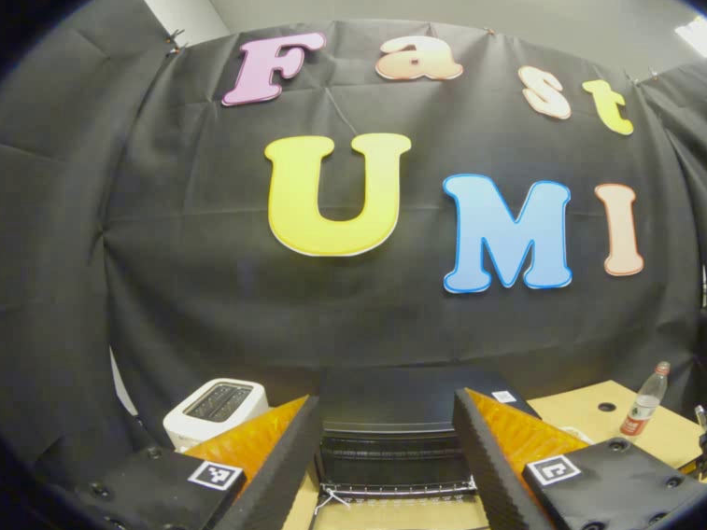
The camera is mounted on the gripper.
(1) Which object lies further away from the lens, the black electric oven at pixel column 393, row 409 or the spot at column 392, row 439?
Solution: the black electric oven at pixel column 393, row 409
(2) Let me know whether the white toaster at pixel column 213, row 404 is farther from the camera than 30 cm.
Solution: yes
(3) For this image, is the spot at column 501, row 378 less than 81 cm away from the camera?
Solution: yes
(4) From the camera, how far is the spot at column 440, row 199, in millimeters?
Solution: around 645 mm
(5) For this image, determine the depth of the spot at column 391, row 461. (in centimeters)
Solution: around 44.3 cm
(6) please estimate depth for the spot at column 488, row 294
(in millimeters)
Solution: around 637 mm
